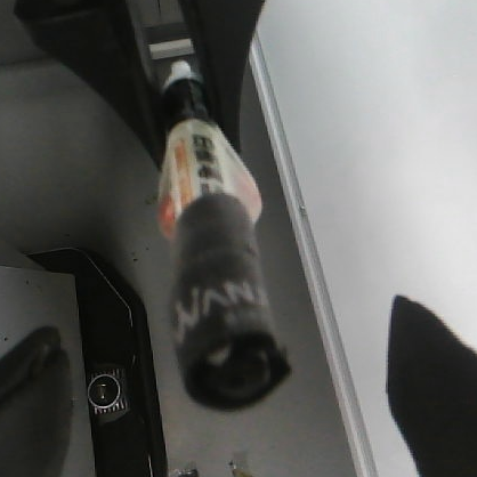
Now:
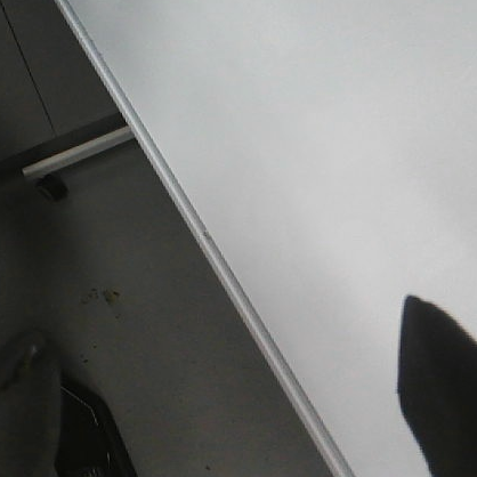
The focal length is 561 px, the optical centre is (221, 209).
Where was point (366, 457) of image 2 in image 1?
out of view
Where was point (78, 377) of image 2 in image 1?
[124, 273]
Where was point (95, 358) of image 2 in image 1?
[144, 261]
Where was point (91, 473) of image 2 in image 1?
[115, 372]
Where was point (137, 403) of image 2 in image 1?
[173, 316]
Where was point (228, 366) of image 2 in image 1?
[270, 310]
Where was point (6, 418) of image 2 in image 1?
on the gripper
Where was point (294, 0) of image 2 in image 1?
out of view
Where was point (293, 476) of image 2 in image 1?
[302, 433]
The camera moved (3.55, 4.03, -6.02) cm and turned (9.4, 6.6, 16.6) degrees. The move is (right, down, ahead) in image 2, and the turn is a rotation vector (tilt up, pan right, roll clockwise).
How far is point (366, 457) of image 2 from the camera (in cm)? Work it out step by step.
In image 1: out of view, so can't triangulate
Depth by eye ≈ 39.5 cm
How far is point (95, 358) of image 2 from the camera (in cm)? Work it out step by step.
In image 1: (144, 261)
Lens distortion: small
With the camera's turn undone = (144, 261) rotated by (-9.4, -6.6, -16.6) degrees = (107, 388)
Parallax in y = 388 - 358 = 30 px
Pixels from centre = 388 - 209 = 179 px
Depth = (focal length × move down - pixels from centre × move ahead) / parallax = (561 × 4.03 - 179 × (-6.02)) / 30 = (2260.83 - (-1077.58)) / 30 = 3338.41 / 30 = 111.3 cm
